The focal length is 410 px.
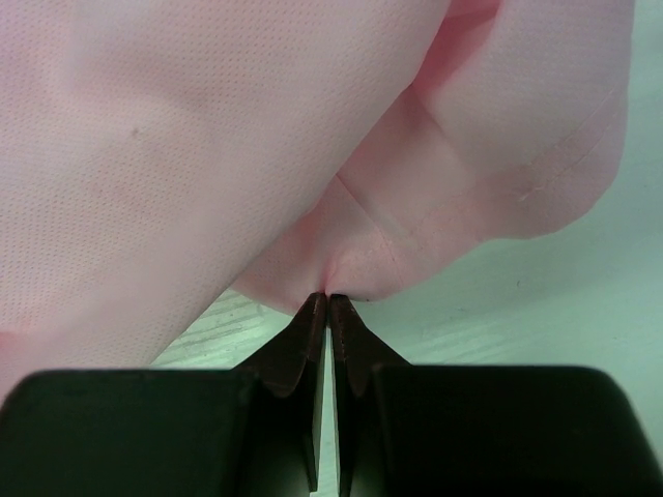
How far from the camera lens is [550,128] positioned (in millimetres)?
125

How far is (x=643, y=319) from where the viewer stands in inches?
5.94

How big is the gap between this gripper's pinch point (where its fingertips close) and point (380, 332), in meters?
0.02

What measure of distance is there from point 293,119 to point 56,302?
0.10 metres

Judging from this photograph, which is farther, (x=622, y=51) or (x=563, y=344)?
(x=563, y=344)

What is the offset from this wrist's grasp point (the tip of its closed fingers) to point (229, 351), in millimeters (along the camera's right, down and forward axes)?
(-37, 19, 6)

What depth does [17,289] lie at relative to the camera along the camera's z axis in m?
0.14

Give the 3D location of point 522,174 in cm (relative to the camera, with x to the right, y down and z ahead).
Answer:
(6.4, -2.4, 13.3)

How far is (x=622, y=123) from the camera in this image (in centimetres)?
12.8

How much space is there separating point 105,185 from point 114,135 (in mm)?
16

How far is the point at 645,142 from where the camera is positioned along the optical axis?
0.438ft

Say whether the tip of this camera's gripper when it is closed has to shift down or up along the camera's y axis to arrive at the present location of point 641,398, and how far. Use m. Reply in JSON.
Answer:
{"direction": "down", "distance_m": 0.039}

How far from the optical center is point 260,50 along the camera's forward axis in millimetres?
114

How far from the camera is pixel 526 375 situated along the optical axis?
0.03 meters

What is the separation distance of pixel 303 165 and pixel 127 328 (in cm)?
7.9

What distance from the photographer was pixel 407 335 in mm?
153

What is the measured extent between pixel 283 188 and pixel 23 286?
0.317ft

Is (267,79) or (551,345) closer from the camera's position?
(267,79)

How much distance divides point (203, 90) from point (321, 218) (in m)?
0.06

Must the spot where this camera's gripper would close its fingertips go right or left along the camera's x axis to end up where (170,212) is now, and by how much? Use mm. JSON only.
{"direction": "left", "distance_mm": 50}

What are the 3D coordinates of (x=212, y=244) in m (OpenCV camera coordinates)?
(-0.036, -0.001, 0.127)

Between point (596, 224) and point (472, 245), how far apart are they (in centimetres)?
4.4

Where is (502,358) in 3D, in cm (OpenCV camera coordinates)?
(6.7, 4.3, 15.6)

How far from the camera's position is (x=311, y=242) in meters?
0.14
